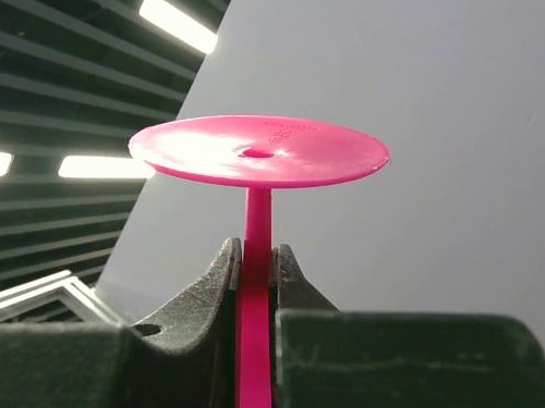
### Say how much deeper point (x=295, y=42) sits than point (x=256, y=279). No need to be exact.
0.44 meters

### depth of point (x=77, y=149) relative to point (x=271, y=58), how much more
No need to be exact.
1.76 meters

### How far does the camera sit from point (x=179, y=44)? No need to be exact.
2.52 meters

